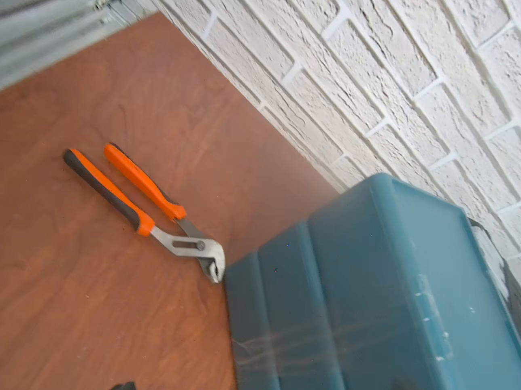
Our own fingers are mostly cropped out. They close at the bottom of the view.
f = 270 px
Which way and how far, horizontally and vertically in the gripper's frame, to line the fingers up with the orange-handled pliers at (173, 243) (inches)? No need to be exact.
Left by 4 inches; down by 3 inches
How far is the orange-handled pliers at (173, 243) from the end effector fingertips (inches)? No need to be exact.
Approximately 10 inches
